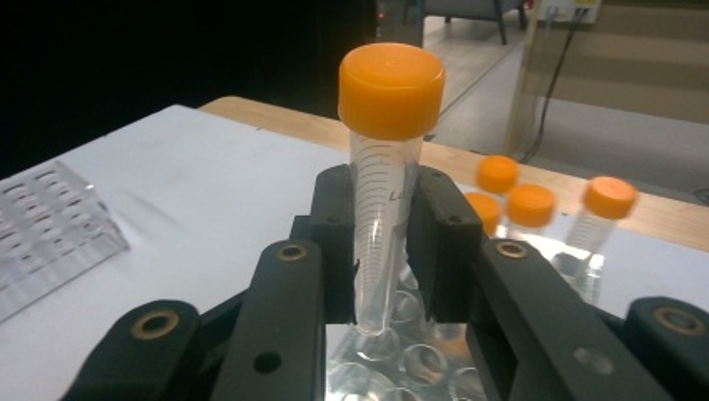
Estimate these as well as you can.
> What's the length of the vector from the spot at pixel <131, 239> to the spot at pixel <663, 169> in m? A rough figure will do.
1.94 m
> What is the distance between the camera and the orange cap located at <392, 94> in m? A rough figure will do.
0.06 m
> Along the viewing direction, how far away is the spot at pixel <647, 174> in m? A rough figure will do.
1.51 m
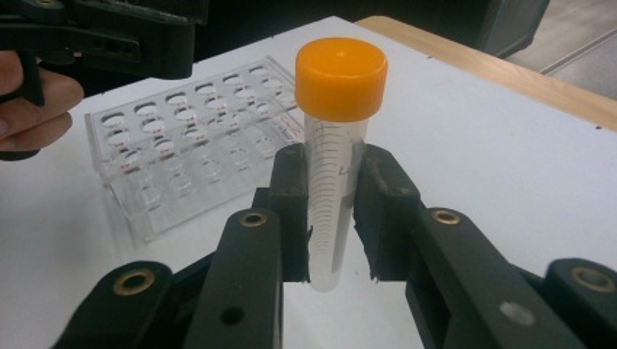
> What's the length of the vector from the tube located at <333, 181> to the spot at pixel <476, 242> in m? A rough figure will do.
0.03 m
> What is the distance between the camera and the spot at pixel <259, 63> in m? A rough figure will do.
0.28 m
> Along the viewing direction, how far away is the tube located at <333, 181> in m? A rough figure will do.
0.08 m
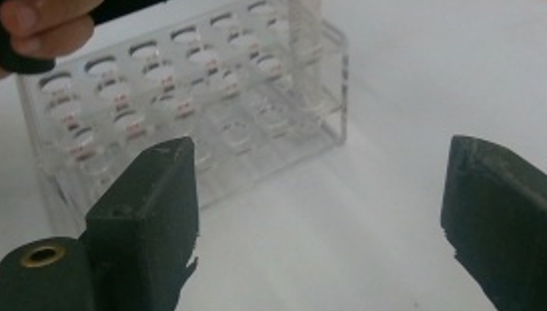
> What's the length of the vector from the spot at pixel <193, 109> to the spot at pixel <491, 33> in m? A rough figure will do.
0.26 m
> What is the distance between the camera and the spot at pixel <209, 253> in m? A rough figure will do.
0.22 m
> Along the viewing direction, how far away is the spot at pixel <193, 109> in m? A rough figure will do.
0.20 m
